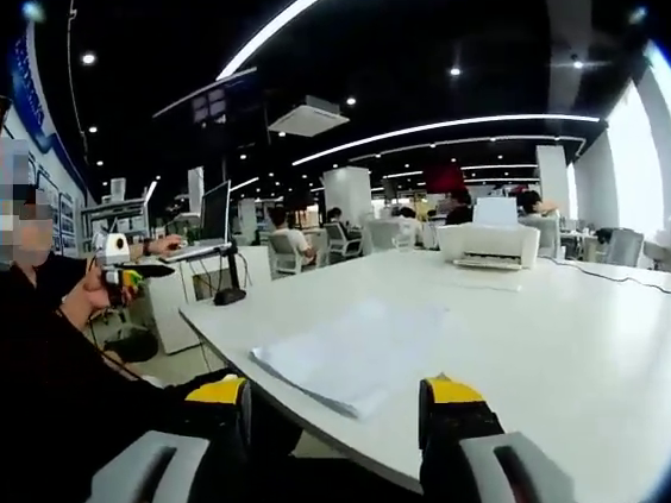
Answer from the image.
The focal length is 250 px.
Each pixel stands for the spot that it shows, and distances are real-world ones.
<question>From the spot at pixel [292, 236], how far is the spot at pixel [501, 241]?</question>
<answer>2137 millimetres</answer>
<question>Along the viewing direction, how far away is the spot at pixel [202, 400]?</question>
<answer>74 millimetres</answer>
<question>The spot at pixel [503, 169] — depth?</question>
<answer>4936 millimetres</answer>
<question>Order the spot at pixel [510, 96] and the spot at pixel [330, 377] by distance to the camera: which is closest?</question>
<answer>the spot at pixel [330, 377]</answer>
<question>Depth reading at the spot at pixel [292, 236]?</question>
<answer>2629 millimetres</answer>
